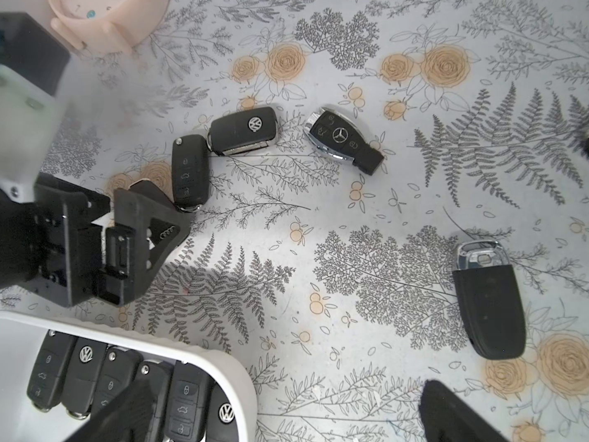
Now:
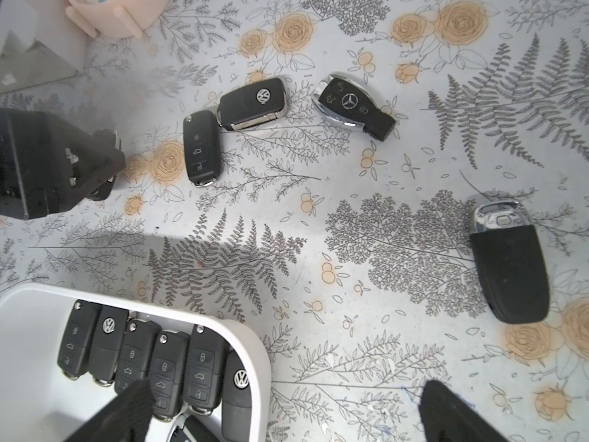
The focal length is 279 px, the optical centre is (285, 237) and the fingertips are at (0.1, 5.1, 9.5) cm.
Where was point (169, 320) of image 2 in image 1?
[151, 353]
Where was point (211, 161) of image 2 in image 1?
[200, 186]
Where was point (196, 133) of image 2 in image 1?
[185, 157]
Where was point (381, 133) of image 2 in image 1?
[370, 168]
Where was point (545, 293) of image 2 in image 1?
[522, 329]
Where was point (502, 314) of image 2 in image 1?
[482, 349]
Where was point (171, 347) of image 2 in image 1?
[152, 378]
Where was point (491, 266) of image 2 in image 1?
[473, 303]
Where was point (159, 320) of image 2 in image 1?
[140, 351]
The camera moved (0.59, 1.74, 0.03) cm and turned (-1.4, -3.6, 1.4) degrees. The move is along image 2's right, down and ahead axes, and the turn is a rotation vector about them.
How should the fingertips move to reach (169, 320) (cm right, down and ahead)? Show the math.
Match in image 1: (151, 353)
Lens distortion: small, but non-square pixels can throw off triangulation
Depth ≈ 25.4 cm
Right of the camera ≈ -10.5 cm
Down from the camera ≈ 7.1 cm
From the fingertips = (right, down, depth) - fingertips = (-10.5, 7.1, 25.4) - (0.1, 5.1, 9.5) = (-10.6, 2.0, 15.9) cm
If I closed now, would that point be between the fingertips? no
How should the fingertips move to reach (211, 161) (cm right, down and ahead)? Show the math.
Match in image 1: (200, 186)
Lens distortion: small, but non-square pixels can throw off triangulation
Depth ≈ 25.8 cm
Right of the camera ≈ -6.8 cm
Down from the camera ≈ -6.5 cm
From the fingertips = (right, down, depth) - fingertips = (-6.8, -6.5, 25.8) - (0.1, 5.1, 9.5) = (-6.9, -11.6, 16.3) cm
If I closed now, would that point be between the fingertips? no
